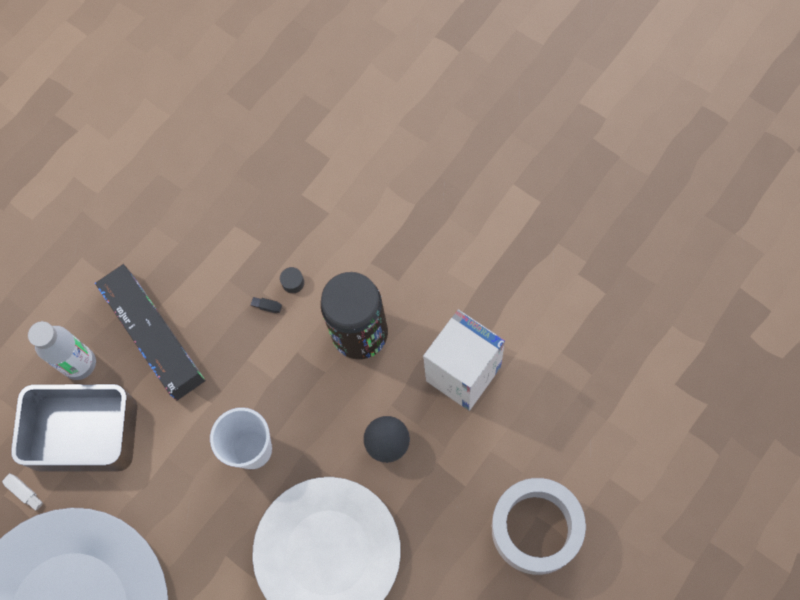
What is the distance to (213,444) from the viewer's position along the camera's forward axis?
1229 mm

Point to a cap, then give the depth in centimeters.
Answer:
(292, 280), 135.5 centimeters

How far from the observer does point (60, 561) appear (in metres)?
1.270

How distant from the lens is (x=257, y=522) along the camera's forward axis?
4.190 feet

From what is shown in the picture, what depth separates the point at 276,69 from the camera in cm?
148.0

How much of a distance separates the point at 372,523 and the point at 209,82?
66.1 cm

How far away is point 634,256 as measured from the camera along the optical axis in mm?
1363

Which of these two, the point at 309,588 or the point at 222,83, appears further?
the point at 222,83

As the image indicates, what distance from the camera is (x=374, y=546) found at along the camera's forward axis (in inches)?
49.35

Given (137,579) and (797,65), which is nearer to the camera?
(137,579)

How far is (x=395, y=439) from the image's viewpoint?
1247 millimetres

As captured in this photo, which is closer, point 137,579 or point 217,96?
point 137,579

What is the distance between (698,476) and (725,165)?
42.1 centimetres

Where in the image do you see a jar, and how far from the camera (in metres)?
[354,315], 1.208 metres

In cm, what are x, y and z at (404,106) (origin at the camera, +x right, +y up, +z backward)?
(0.6, 26.8, -145.1)

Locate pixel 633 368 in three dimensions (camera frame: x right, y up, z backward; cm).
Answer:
(29.3, -8.6, -131.5)

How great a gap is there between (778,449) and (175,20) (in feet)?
3.313

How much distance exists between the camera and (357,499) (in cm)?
126.7

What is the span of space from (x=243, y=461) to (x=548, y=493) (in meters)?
0.376
